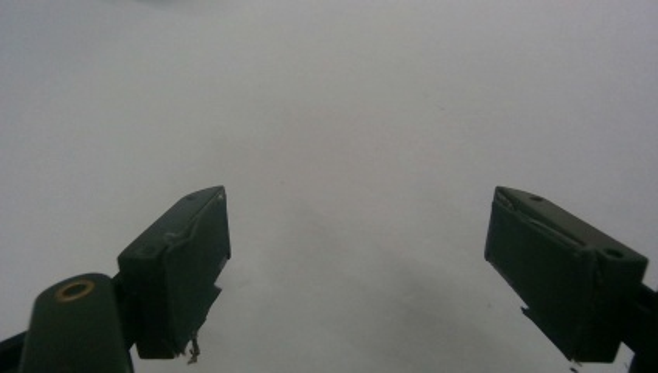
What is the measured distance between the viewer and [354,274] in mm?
130

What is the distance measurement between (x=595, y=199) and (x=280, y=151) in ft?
0.49

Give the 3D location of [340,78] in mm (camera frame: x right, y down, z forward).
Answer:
(7, -57, 180)

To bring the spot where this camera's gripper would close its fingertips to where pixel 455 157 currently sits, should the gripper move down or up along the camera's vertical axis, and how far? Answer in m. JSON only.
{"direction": "up", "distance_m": 0.020}

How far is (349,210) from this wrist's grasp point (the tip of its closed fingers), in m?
0.03

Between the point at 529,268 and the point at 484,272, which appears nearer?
the point at 529,268

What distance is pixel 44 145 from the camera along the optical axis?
144 mm

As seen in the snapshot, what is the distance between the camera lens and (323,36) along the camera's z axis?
19.5 cm

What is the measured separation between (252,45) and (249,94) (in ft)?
0.12

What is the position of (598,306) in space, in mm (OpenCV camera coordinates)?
(51, 23, 63)

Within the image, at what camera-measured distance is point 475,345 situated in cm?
12.2

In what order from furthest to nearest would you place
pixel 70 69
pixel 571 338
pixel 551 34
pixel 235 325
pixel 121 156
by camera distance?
1. pixel 551 34
2. pixel 70 69
3. pixel 121 156
4. pixel 235 325
5. pixel 571 338

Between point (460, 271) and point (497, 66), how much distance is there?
0.432 ft

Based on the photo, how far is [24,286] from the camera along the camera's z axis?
4.59 inches

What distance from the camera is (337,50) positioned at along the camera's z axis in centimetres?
19.1

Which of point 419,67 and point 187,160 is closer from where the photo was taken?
point 187,160

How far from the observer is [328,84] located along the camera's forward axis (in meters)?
0.18

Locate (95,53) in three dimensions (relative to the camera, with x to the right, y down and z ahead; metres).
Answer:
(-0.120, -0.068, 0.173)

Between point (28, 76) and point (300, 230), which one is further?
point (28, 76)

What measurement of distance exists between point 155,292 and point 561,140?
0.639 ft

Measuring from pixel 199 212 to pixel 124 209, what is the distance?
74mm

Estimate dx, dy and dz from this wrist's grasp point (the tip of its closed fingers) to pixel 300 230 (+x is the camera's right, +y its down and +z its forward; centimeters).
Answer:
(-2.0, 1.1, 2.4)

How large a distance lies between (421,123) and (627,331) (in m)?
0.12

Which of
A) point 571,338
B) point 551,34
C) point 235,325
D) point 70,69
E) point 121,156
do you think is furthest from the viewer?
point 551,34

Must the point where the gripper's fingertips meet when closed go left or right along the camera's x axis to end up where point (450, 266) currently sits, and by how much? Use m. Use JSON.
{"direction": "right", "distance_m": 0.040}

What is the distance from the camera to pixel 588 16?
0.774ft

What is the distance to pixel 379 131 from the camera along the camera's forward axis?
6.50 inches
